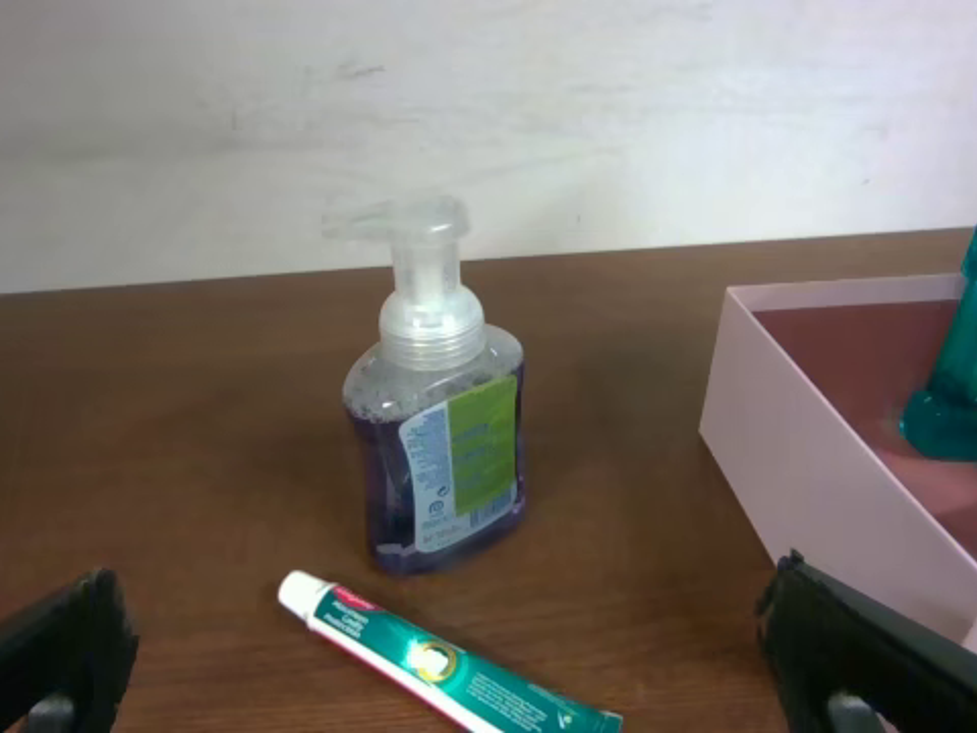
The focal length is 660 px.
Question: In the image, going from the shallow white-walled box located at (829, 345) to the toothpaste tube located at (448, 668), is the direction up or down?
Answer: down

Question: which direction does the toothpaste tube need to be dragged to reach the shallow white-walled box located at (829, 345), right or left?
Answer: right

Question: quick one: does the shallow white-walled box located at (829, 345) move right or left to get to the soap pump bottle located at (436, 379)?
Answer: left

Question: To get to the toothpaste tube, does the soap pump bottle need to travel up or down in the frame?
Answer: down

